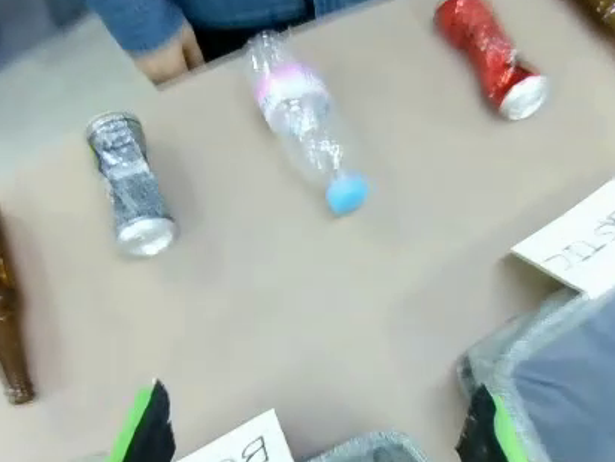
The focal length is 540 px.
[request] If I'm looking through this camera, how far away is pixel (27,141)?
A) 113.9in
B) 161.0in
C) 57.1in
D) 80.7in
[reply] C) 57.1in
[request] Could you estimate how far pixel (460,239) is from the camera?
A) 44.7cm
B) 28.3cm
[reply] A) 44.7cm
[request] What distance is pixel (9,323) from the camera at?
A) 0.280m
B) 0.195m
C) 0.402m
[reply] C) 0.402m
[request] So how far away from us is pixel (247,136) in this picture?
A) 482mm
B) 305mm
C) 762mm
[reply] A) 482mm
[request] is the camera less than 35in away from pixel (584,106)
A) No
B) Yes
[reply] B) Yes
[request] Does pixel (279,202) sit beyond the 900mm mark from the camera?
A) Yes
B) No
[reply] B) No
